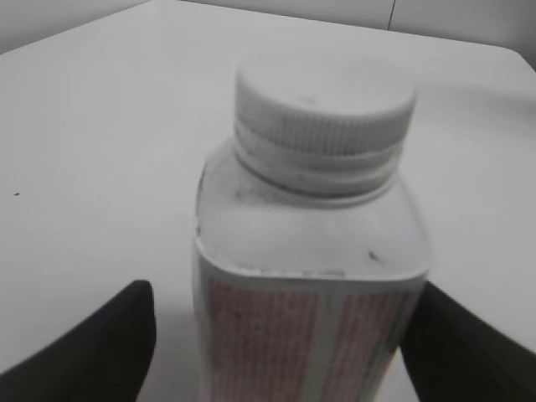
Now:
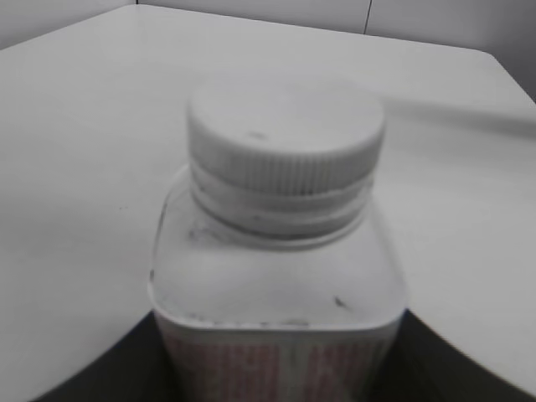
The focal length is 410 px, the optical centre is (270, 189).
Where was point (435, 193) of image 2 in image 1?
[460, 181]
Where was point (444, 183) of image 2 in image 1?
[468, 172]
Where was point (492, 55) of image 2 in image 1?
[515, 51]
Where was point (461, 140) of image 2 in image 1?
[486, 132]
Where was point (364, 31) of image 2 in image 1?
[388, 27]
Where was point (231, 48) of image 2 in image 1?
[258, 42]
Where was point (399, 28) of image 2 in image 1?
[423, 25]
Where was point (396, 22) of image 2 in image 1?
[420, 18]
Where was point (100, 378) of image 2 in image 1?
on the gripper
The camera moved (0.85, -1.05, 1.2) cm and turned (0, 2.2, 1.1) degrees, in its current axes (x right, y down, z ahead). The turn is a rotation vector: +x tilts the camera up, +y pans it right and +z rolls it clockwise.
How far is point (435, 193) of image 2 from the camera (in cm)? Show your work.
In image 1: (460, 181)
Lens distortion: small
Corrected for the turn = (460, 181) rotated by (0, -2.2, -1.1) degrees = (441, 178)
Shift in y = 178 - 193 = -15 px
Pixels from centre = 178 - 189 = -11 px
Depth = (focal length × move down - pixels from centre × move ahead) / shift = (410 × (-1.05) - (-11) × 1.2) / (-15) = (-430.5 - (-13.2)) / (-15) = -417.3 / (-15) = 27.8 cm
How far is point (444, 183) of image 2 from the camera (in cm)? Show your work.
In image 1: (468, 172)
Lens distortion: small
Corrected for the turn = (468, 172) rotated by (0, -2.2, -1.1) degrees = (449, 169)
Shift in y = 169 - 183 = -14 px
Pixels from centre = 169 - 189 = -20 px
Depth = (focal length × move down - pixels from centre × move ahead) / shift = (410 × (-1.05) - (-20) × 1.2) / (-14) = (-430.5 - (-24)) / (-14) = -406.5 / (-14) = 29.0 cm
